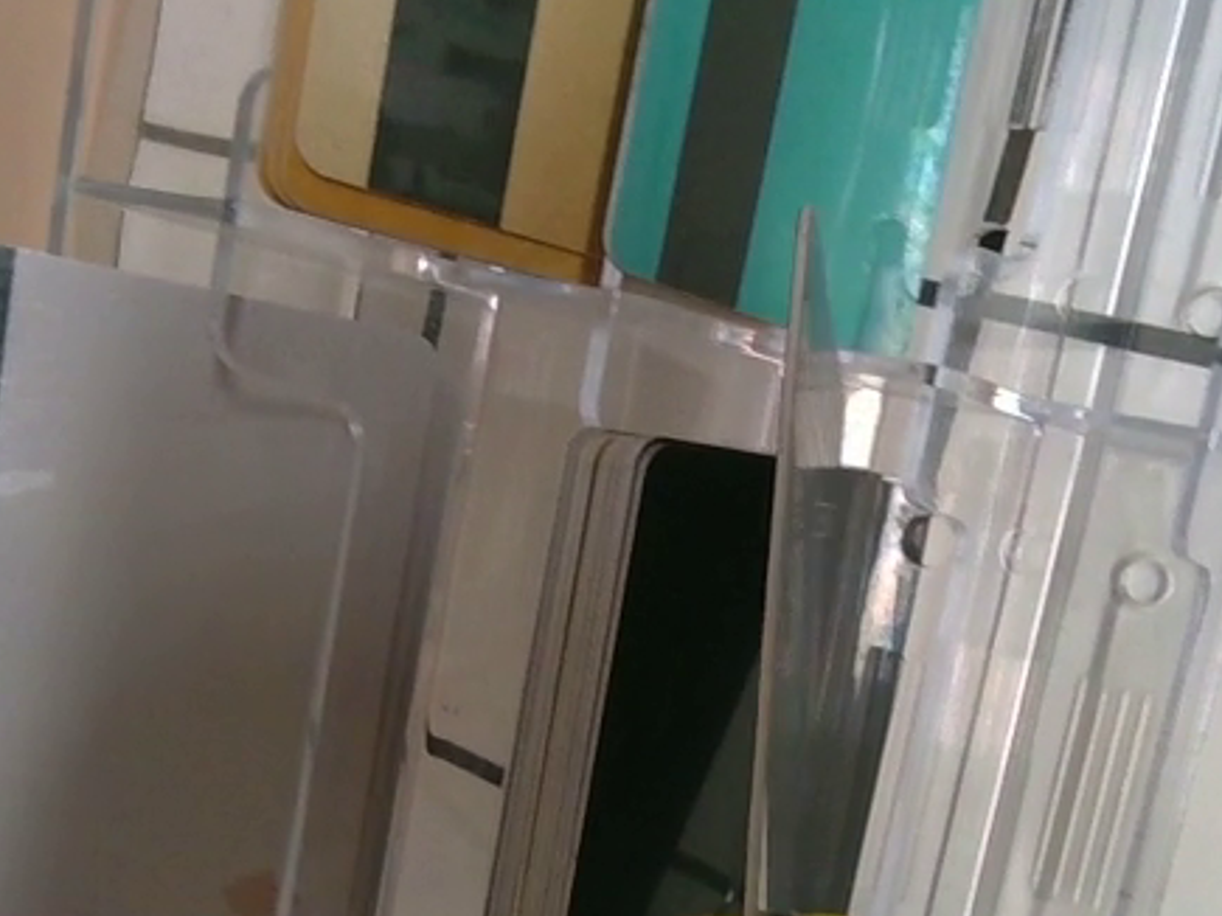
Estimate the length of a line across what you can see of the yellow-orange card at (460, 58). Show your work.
Actual size: about 3.1 cm
Edge pixels: (280, 30), (625, 85)
Size in pixels = sqrt((625 - 280)^2 + (85 - 30)^2) = 349 px
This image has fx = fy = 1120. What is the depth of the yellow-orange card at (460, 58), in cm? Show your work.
Depth = focal length * actual size / size in pixels = 1120 * 3.1 / 349 = 9.9 cm
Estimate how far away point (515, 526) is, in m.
0.20
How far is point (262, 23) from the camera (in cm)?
22.8
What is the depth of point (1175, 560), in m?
0.15
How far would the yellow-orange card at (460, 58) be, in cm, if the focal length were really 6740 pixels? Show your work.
Depth = focal length * actual size / size in pixels = 6740 * 3.1 / 349 = 59.9 cm
